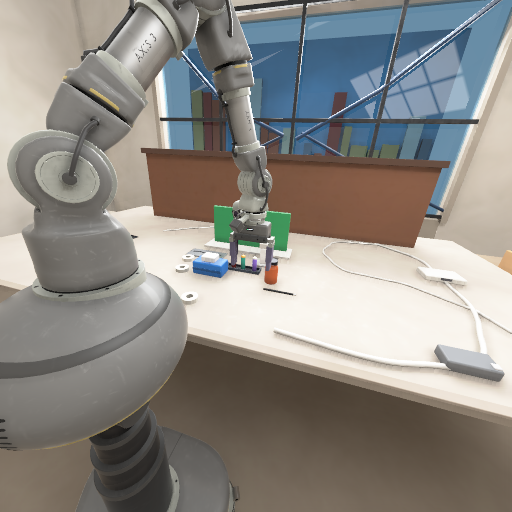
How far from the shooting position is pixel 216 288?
943 mm

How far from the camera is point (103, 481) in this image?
0.504 metres

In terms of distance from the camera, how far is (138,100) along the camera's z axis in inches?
12.75

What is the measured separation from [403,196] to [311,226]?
63.6 centimetres

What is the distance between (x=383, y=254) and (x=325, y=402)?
0.975m

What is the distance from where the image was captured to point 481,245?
7.694 feet

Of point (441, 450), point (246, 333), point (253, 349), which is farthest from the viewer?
point (441, 450)

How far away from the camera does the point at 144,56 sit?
0.318 metres

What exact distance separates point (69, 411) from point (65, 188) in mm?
286

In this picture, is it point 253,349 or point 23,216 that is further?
point 23,216

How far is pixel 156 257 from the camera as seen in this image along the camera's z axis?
3.956 feet

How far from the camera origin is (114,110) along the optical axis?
310 millimetres

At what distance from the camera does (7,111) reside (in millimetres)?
2154

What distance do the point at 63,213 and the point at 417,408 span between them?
5.869 feet

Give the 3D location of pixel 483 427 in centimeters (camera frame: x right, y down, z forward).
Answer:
(122.7, 92.5, 117.4)

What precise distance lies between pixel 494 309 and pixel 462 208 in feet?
6.350

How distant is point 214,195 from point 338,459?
1.830 m

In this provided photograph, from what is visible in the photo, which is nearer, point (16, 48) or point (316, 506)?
point (316, 506)

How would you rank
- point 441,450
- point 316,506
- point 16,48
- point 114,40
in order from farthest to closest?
point 16,48
point 441,450
point 316,506
point 114,40

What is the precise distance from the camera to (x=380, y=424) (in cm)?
116.2

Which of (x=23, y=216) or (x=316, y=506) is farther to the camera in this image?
(x=23, y=216)

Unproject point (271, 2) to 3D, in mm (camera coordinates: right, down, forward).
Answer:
(147, -2398, 2060)

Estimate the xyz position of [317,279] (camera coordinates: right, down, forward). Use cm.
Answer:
(30.1, 11.5, 106.5)
